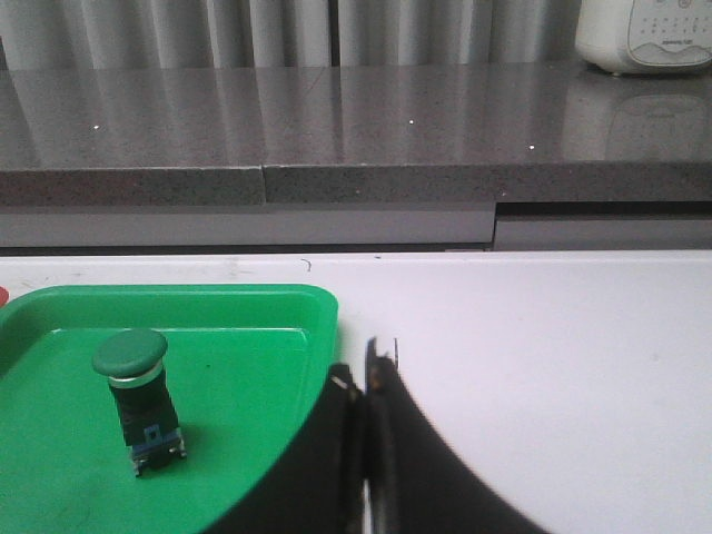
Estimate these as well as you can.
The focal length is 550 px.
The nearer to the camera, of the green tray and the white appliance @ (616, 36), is the green tray.
